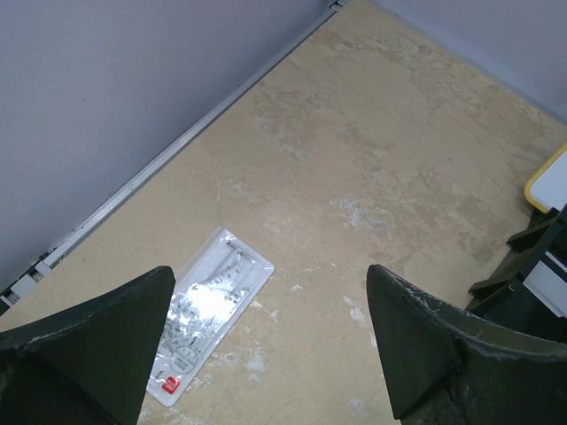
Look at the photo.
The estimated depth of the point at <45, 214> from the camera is 15 inches.
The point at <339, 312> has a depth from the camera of 15 inches.
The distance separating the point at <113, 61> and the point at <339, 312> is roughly 14 inches.
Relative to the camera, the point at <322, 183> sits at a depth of 17 inches.
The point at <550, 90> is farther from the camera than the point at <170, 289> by 16 inches.
